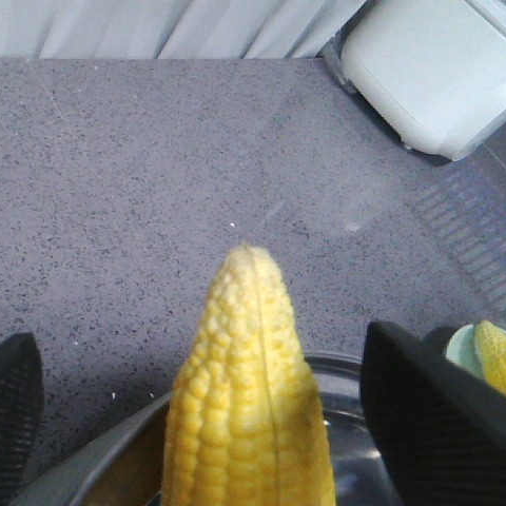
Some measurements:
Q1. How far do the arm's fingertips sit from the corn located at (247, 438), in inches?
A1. ~0.8 in

